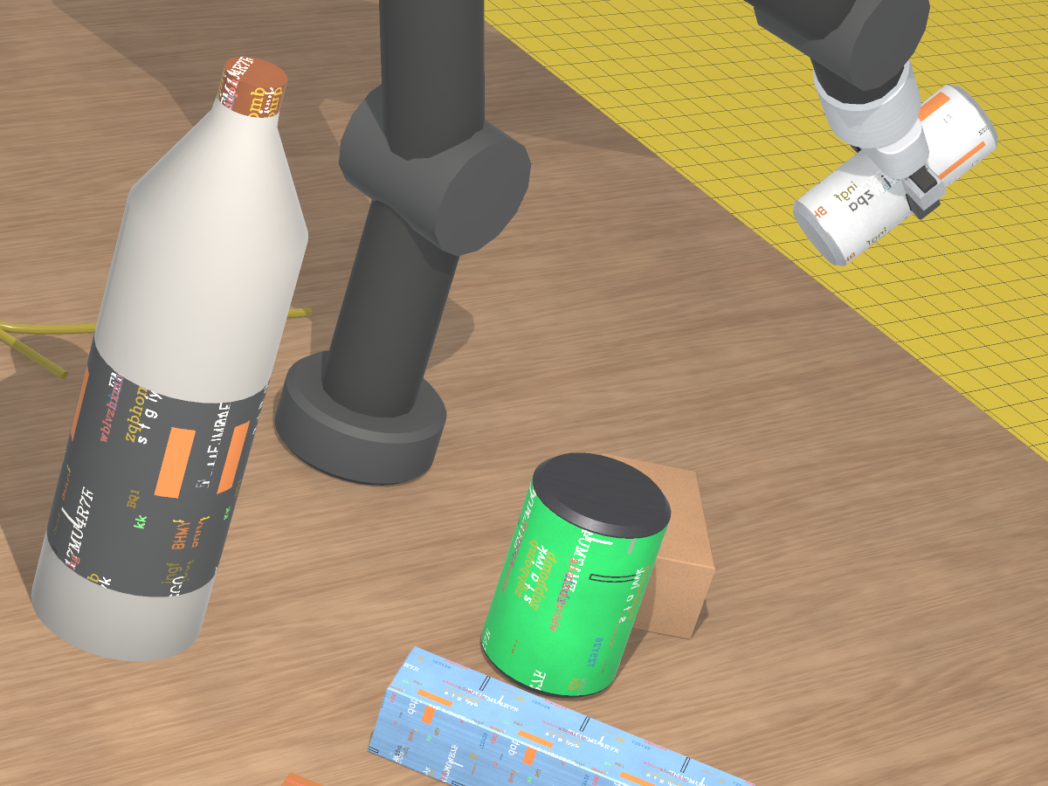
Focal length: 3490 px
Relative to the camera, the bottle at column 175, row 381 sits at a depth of 1.7 meters.
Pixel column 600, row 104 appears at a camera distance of 4.0 meters.
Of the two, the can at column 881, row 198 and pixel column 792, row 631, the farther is the can at column 881, row 198.
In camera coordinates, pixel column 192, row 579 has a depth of 1.7 meters.
